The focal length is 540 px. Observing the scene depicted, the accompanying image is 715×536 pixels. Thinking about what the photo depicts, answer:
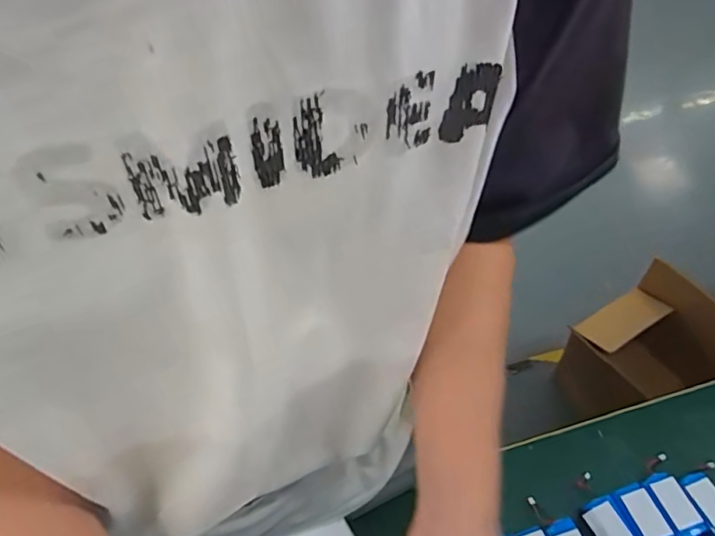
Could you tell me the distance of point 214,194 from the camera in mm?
200

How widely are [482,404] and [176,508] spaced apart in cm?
20.7

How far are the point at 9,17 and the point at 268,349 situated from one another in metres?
0.170

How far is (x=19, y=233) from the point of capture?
0.191m

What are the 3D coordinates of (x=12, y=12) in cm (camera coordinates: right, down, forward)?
(-9.4, -7.0, 15.5)

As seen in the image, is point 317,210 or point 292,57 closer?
point 292,57

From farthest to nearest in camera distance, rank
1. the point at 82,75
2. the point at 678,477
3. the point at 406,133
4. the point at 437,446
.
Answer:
the point at 678,477 → the point at 437,446 → the point at 406,133 → the point at 82,75

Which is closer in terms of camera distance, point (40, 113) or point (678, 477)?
point (40, 113)

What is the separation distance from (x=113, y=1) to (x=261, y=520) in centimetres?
38.6

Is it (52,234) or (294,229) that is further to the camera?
(294,229)

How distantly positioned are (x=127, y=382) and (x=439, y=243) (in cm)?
17.7

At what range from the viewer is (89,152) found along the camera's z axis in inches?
7.30

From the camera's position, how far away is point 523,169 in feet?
1.144

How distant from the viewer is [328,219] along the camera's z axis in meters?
0.251

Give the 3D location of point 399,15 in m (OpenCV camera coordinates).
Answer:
(0.016, -0.093, 0.204)

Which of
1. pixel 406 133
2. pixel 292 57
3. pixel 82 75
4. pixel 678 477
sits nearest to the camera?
pixel 82 75

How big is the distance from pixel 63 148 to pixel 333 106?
0.095 metres

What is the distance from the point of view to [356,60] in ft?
0.674

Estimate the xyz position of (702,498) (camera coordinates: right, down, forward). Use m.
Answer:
(0.365, 0.244, 0.544)

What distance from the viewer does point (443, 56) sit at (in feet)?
0.740

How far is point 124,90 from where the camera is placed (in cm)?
17.6

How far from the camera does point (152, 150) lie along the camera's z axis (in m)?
0.190

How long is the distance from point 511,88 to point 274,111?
0.127 metres
